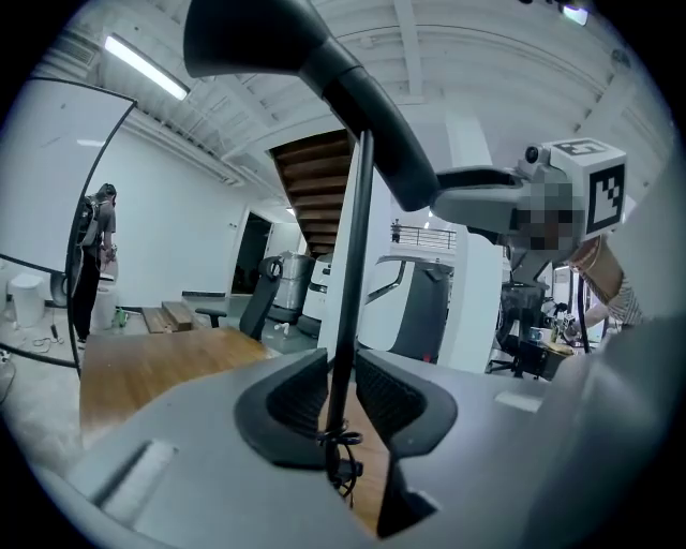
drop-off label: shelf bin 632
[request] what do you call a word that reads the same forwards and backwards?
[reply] it's called a palindrome.
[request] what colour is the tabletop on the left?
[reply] brown
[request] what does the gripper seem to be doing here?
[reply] gripping a thin black pole
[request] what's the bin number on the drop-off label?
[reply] 632
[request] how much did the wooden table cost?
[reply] can't tell from the photo
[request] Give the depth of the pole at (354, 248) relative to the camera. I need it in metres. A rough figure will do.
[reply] About 0.1 m from the camera.
